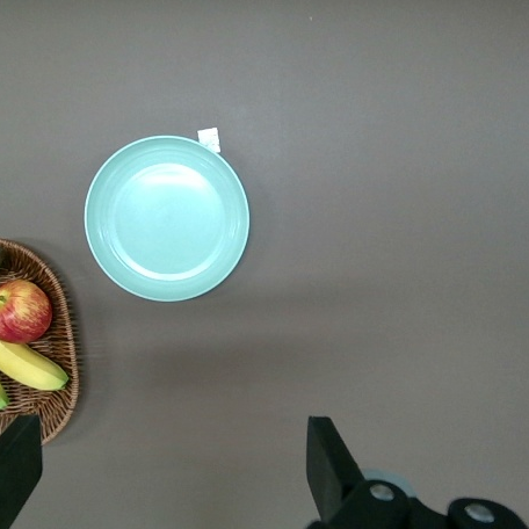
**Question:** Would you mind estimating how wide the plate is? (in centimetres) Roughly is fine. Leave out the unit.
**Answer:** 20

